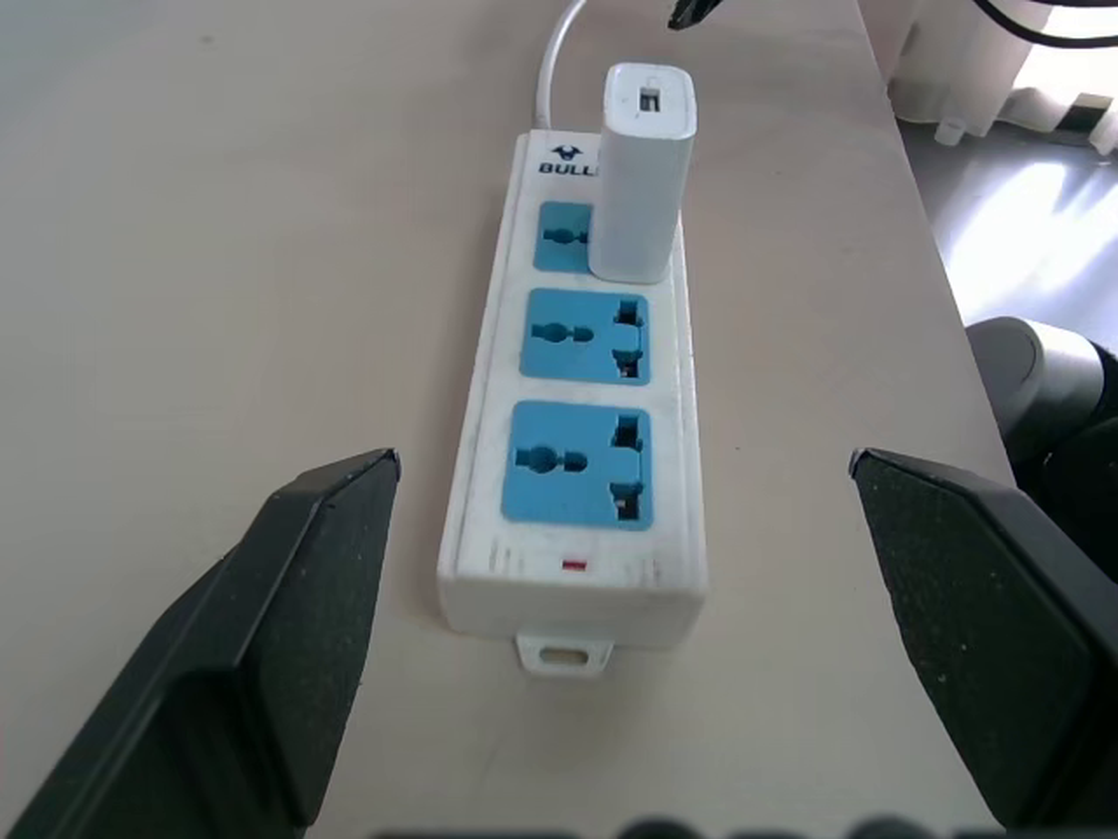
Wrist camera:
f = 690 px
Would the white charger @ column 650, row 121 go between two walls 0.0091m apart?
1: Yes 2: No
2
The white charger @ column 650, row 121, length end to end?
1: 0.056m 2: 0.109m 3: 0.411m 4: 0.211m
1
Find the depth of the white charger @ column 650, row 121.
1: 0.339m 2: 0.165m
2
